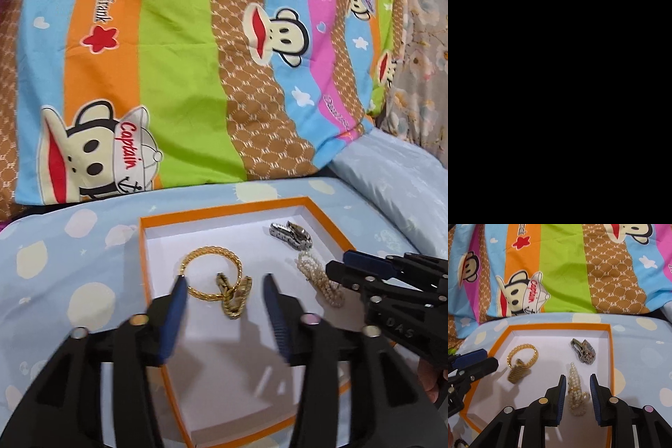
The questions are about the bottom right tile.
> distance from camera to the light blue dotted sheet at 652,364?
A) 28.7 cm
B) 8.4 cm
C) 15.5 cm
C
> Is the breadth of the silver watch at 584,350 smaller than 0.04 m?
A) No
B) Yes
B
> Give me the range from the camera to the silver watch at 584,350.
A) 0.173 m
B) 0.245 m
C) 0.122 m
A
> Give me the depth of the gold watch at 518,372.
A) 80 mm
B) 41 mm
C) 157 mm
C
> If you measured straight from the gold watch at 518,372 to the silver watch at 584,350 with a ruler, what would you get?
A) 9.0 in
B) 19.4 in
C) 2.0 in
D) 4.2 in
D
